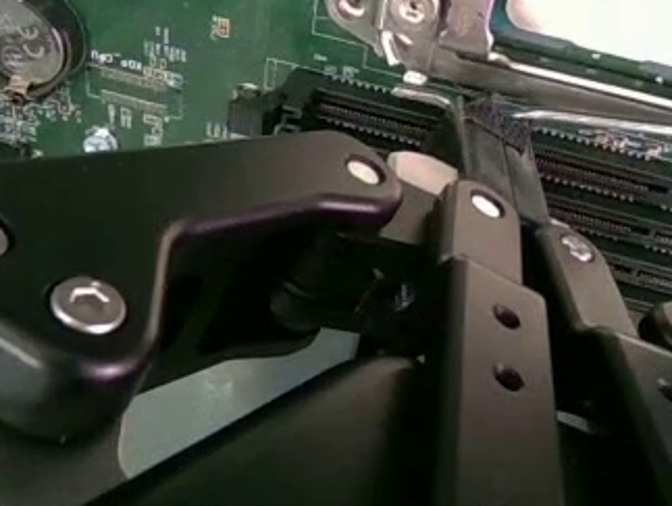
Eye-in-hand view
Query: In this picture, how far from the camera is the surface at column 304, row 253? A rough figure will do. Tell me briefly.
Result: Looks like 11 cm.
Query: What distance separates the surface at column 442, row 317 from the camera? A rough figure will do. Tell me briefly.
Result: That's 9 cm.
Query: The surface at column 562, row 169 nearer to the lens than the surface at column 616, row 1?
Result: No.
Query: In this image, is the surface at column 80, row 500 over 10 cm away from the camera?
Result: No.
Query: So how far away from us is the surface at column 84, row 94 in this picture? A rough figure will do. Tell me briefly.
Result: About 18 cm.
Query: Give me the depth of the surface at column 489, row 461. A rough figure will do. Tell me briefly.
Result: Depth: 7 cm.
Query: distance from the surface at column 489, row 461 to the surface at column 80, row 500? A rough figure will do. Tell me briefly.
Result: Around 3 cm.
